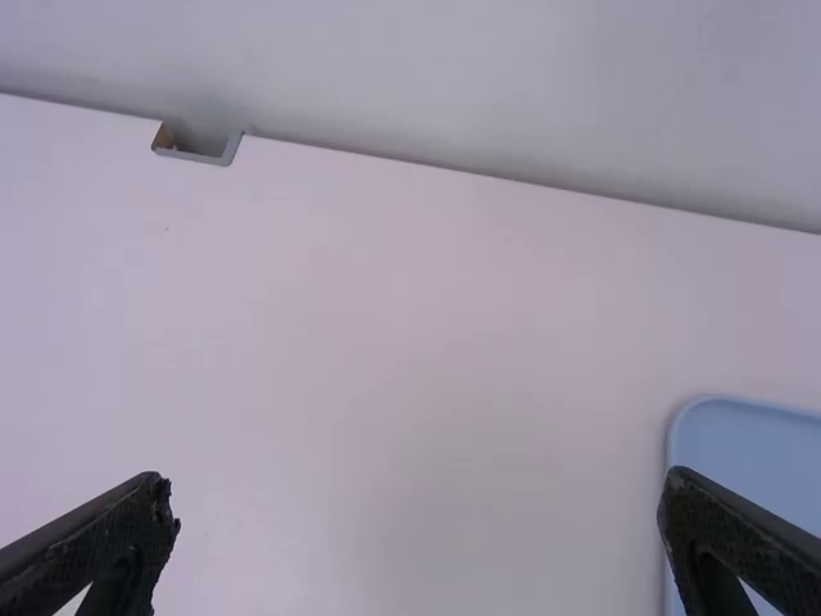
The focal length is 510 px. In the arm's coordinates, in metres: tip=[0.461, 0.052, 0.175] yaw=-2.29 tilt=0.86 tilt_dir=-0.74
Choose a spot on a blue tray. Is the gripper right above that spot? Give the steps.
Blue tray: at (756, 443)
Going straight down, the gripper lands at: (408, 518)
Offset right in the image ≈ 0.213 m
Offset up in the image ≈ 0.040 m
Image right, in the arm's axes = (cos(yaw), sin(yaw)) = (cos(-2.29), sin(-2.29)) = (-0.659, -0.752)
Image up, in the arm's axes = (-sin(yaw), cos(yaw)) = (0.752, -0.659)
Move = offset right * image right + offset up * image up = 0.213 * (-0.659, -0.752) + 0.040 * (0.752, -0.659) = (-0.110, -0.187) m
New position = tip + move = (0.461, 0.052) + (-0.110, -0.187) = (0.351, -0.135) m
Length of the move = sqrt((-0.110)^2 + (-0.187)^2) = 0.217 m
Lined up (within 0.02 m)? 0.217 >= 0.02, so no
